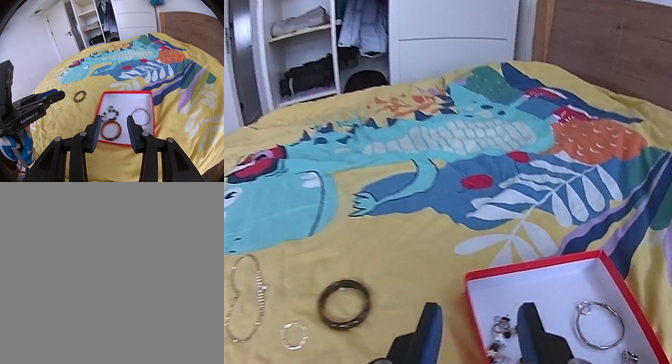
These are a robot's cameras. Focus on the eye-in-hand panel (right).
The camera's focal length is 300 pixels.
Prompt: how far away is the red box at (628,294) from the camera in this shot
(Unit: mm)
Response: 305 mm

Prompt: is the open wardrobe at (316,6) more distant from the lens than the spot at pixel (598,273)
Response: yep

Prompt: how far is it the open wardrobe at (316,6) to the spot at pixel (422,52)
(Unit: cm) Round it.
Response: 83 cm

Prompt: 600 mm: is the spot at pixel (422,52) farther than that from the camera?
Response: yep

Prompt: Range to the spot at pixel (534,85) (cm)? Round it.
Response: 96 cm

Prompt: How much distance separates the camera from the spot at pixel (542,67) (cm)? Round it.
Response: 102 cm

